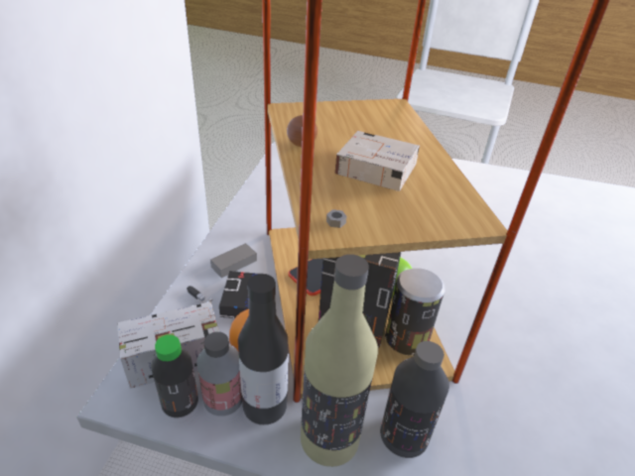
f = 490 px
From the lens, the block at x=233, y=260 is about 86 centimetres away.
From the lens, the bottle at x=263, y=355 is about 55 centimetres away.
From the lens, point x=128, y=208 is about 111 centimetres away.
